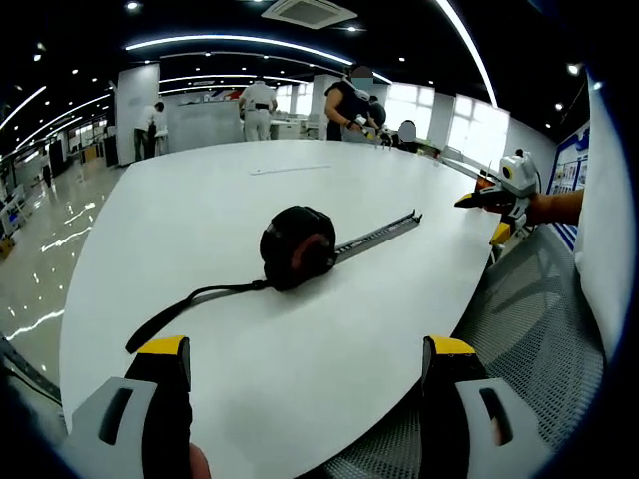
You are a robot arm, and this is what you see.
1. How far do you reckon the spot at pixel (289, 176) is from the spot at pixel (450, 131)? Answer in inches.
approximately 227.4 in
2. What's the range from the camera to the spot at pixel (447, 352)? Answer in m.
approximately 0.083 m
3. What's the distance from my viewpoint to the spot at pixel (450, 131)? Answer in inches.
approximately 162.3 in
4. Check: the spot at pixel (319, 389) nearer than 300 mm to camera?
yes
